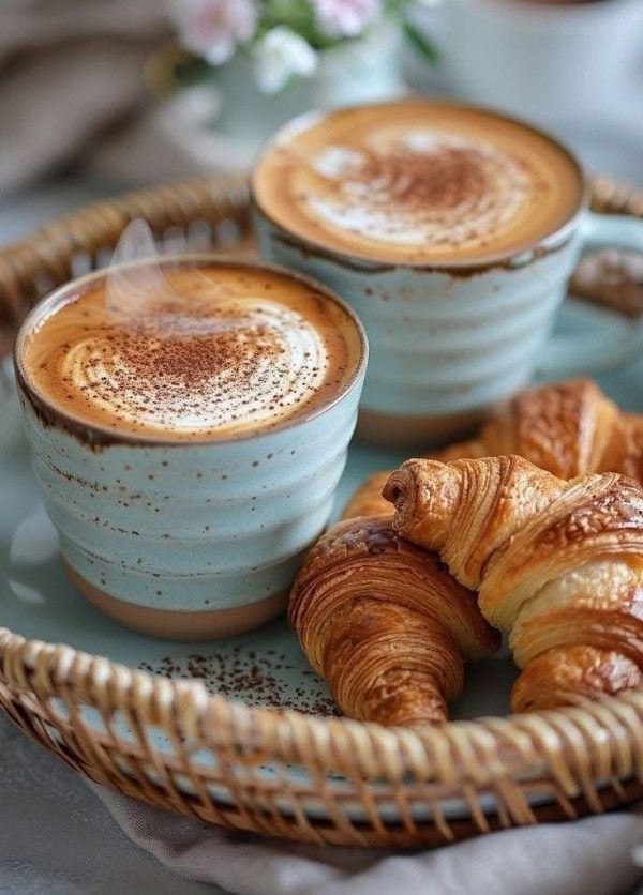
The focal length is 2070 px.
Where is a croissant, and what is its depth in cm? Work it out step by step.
Pixel: (386, 623)
Edges: (324, 535), (446, 717)
Size in pixels = √((446 - 324)² + (717 - 535)²) = 219 px
Physical size ≈ 5.6 cm
Depth = focal length × physical size / size in pixels = 2070 × 5.6 / 219 = 52.9 cm
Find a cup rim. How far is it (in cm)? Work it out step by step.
Pixel: (158, 441)
Edges: (16, 364), (367, 342)
Size in pixels = √((367 - 16)² + (364 - 342)²) = 352 px
Physical size ≈ 9.0 cm
Depth = focal length × physical size / size in pixels = 2070 × 9.0 / 352 = 52.9 cm
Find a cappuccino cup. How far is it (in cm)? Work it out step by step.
Pixel: (189, 436)
Edges: (173, 638), (205, 256)
Size in pixels = √((205 - 173)² + (638 - 256)²) = 383 px
Physical size ≈ 9.9 cm
Depth = focal length × physical size / size in pixels = 2070 × 9.9 / 383 = 53.5 cm
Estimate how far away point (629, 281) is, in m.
0.688
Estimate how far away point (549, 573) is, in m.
0.510
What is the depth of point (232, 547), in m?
0.532
